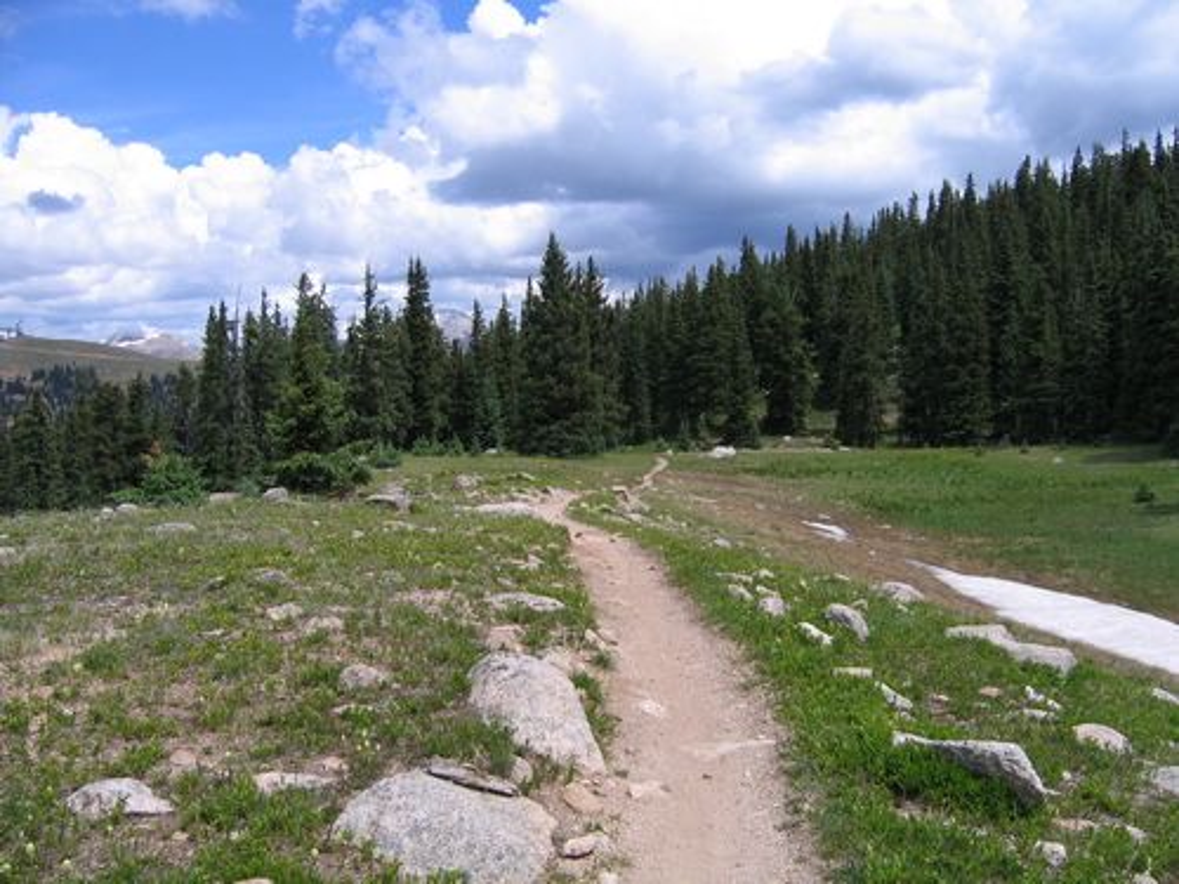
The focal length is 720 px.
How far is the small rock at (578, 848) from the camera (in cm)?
652.9
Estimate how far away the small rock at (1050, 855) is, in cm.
627.7
